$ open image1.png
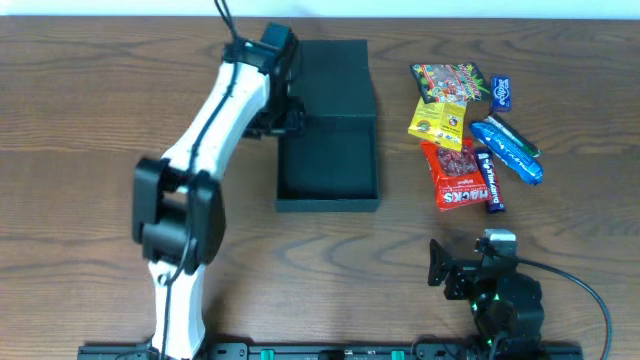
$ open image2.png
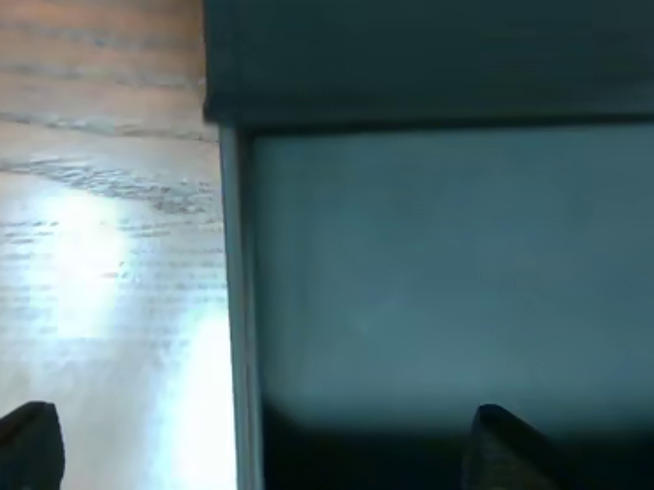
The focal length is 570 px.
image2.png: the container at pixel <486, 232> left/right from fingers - 73 mm right
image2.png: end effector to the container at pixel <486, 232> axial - 94 mm
